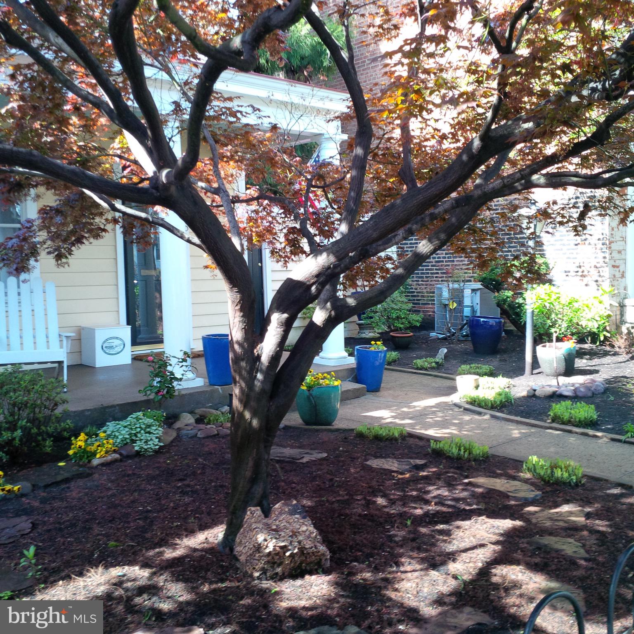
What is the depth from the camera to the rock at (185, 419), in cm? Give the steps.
Opposite edges: (173, 424), (195, 419)
Physical size parallel to the image plane: about 18.1 cm
Size in the image = sqrt((195 - 173)^2 + (424 - 419)^2) = 23 px
Focal length: about 760 px
Distance from the camera = focal length * physical size / size in the image = 760 * 18.1 / 23 = 598.1 cm
